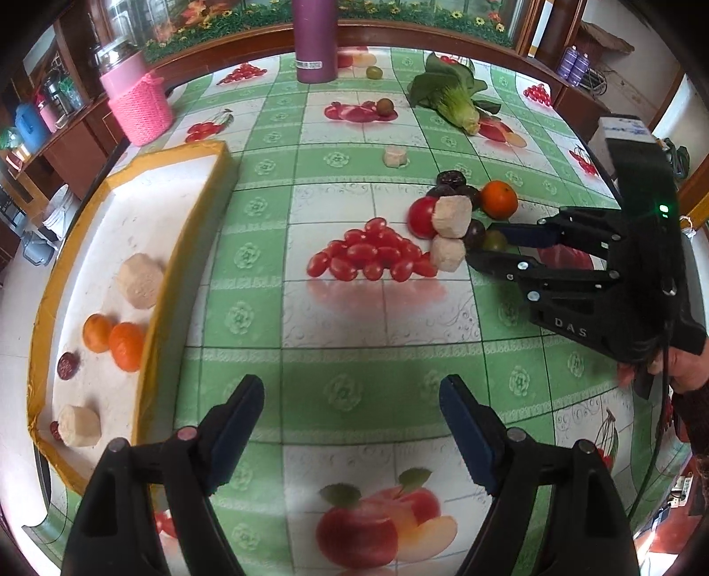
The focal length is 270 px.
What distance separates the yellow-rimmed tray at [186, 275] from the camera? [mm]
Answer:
153 mm
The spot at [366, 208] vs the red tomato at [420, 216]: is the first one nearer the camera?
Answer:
no
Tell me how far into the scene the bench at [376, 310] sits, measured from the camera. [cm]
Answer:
17.7 cm
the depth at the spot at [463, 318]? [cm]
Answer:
17.7 cm
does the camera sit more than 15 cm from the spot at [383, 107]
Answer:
yes
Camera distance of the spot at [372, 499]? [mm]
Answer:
133 mm
